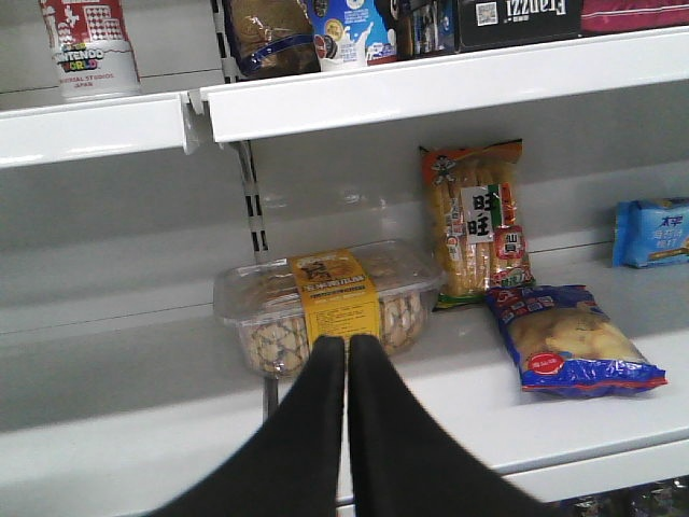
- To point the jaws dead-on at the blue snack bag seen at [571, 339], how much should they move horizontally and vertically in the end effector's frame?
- Right 21.2 cm, down 19.4 cm
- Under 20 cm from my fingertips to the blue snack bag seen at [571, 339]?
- No
